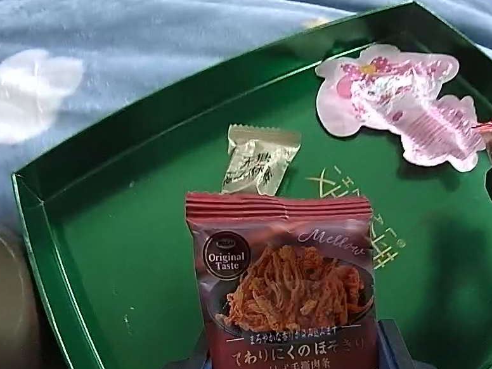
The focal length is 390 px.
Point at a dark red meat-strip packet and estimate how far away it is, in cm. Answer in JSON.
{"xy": [289, 309], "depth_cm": 10.6}
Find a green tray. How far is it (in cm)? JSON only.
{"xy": [61, 258], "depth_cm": 18.3}
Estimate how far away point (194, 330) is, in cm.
17.3
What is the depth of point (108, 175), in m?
0.207
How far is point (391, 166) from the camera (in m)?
0.217
